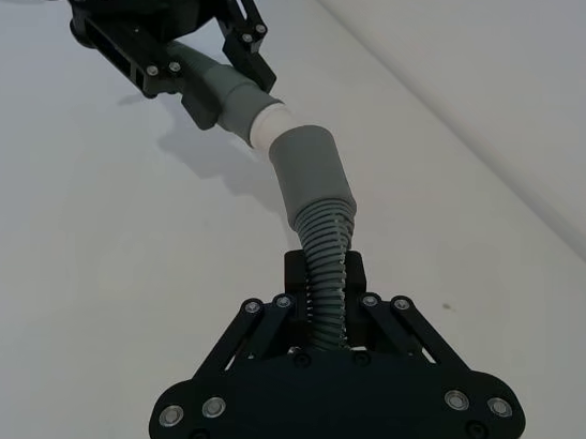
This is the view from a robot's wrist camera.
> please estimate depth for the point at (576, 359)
approximately 25.7 cm
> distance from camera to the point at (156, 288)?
approximately 25.2 cm
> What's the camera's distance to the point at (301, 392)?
approximately 10.6 cm
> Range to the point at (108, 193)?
approximately 29.4 cm
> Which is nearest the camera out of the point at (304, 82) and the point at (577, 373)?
the point at (577, 373)
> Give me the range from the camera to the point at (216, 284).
approximately 25.9 cm
